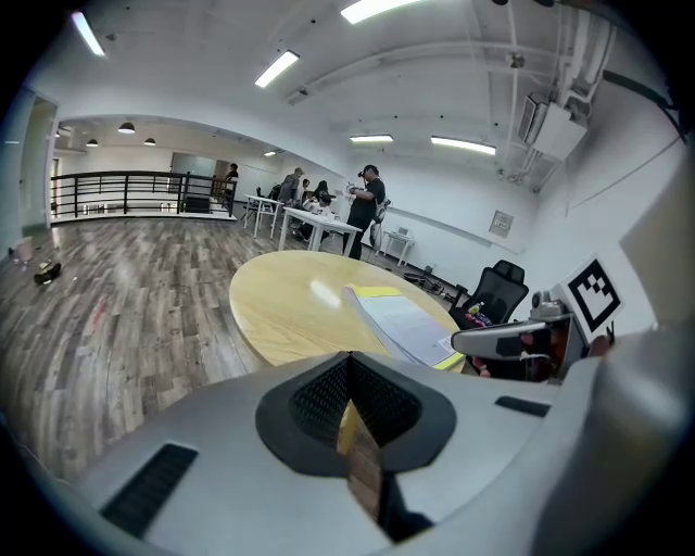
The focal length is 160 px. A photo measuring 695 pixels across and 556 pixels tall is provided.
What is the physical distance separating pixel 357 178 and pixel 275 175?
3.29 metres

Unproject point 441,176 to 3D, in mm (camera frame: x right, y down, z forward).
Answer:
(2458, -2558, 3589)

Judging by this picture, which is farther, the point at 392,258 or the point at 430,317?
the point at 392,258

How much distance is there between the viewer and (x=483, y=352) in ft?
0.41

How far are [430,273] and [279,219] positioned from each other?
4645mm

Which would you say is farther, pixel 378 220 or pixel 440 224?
pixel 440 224

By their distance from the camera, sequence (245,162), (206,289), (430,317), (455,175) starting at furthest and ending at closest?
(245,162), (455,175), (206,289), (430,317)

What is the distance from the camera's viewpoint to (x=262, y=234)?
3.23m

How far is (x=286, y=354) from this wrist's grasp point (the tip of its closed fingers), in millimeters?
125

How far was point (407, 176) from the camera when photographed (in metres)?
4.13

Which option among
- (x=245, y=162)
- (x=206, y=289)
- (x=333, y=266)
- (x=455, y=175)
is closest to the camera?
(x=333, y=266)

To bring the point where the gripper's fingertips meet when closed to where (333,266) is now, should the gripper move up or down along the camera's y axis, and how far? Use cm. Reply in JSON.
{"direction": "up", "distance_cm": 7.8}

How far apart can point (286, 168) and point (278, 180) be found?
1.873ft

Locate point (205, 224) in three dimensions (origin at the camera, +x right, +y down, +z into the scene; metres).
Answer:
(-2.936, -1.028, 2.697)

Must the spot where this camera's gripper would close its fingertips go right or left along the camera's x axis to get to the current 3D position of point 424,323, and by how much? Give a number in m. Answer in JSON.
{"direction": "right", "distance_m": 0.159}

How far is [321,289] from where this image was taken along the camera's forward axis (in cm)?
37.6

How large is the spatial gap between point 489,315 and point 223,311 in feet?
7.59

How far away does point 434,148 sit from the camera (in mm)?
3164

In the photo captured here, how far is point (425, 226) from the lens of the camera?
4.11 metres

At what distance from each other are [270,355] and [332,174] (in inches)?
266.24

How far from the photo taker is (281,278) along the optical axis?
36.1 centimetres

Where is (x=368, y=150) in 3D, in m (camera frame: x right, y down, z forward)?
(0.686, -4.035, 4.594)

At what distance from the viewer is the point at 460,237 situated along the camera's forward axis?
11.739 ft

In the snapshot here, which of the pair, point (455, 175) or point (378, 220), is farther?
point (455, 175)

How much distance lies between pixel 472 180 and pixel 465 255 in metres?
1.90

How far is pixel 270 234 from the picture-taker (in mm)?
3392

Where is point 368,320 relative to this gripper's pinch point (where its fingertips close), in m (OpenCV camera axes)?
(0.031, 0.035, 0.189)
